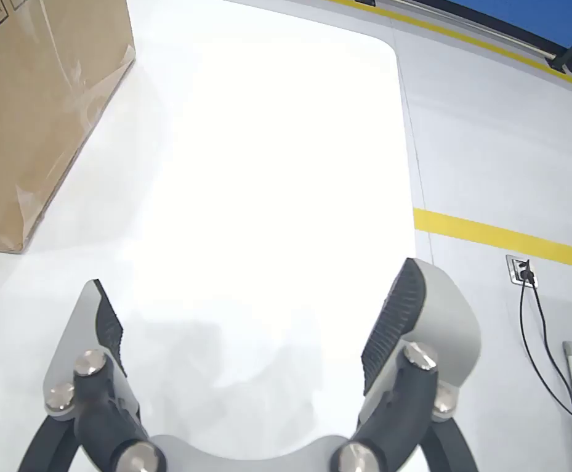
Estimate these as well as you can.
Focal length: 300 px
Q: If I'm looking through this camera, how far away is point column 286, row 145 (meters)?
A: about 0.29 m
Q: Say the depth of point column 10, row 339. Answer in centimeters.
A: about 17 cm
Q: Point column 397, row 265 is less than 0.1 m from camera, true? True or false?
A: false
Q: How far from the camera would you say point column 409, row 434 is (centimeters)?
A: about 6 cm
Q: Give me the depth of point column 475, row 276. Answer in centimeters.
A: about 112 cm
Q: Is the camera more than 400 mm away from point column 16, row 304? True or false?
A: false
